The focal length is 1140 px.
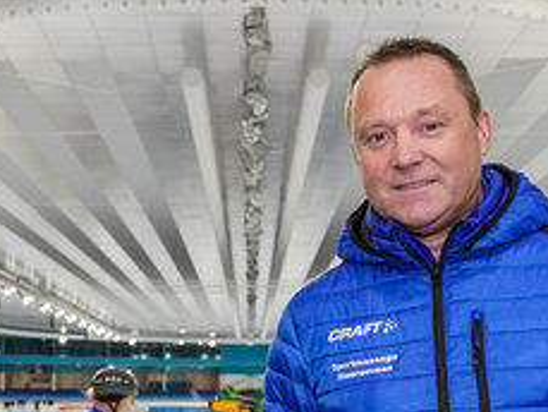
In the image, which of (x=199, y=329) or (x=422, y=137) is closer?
(x=422, y=137)

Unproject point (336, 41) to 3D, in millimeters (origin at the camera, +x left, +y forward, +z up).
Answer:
(-723, 13504, 1924)

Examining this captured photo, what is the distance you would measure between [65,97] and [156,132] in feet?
7.78

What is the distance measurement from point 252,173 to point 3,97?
4.56m

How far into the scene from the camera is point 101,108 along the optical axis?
16.2 m

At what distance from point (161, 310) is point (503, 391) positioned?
49.0 m

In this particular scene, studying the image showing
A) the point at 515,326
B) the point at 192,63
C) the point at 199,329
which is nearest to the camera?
the point at 515,326

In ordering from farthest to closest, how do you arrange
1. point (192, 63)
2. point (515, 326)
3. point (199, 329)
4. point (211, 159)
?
point (199, 329), point (211, 159), point (192, 63), point (515, 326)

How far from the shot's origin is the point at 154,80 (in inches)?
590

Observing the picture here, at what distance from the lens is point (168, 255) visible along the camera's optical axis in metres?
31.5

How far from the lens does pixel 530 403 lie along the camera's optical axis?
189 cm

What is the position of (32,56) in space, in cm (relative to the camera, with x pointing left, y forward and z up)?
(297, 1389, 184)

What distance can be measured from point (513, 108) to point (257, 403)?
24606 mm

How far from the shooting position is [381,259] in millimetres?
2046

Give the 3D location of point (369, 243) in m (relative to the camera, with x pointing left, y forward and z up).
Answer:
(-0.17, 2.07, -0.07)

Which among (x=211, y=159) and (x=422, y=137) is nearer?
(x=422, y=137)

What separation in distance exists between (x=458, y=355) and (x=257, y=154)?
14949 millimetres

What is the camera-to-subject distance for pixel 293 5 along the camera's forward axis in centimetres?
1118

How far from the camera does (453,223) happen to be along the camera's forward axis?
203 cm

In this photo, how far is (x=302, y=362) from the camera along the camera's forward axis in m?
2.14

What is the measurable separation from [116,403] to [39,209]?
19379 millimetres

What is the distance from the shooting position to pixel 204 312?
52109 mm
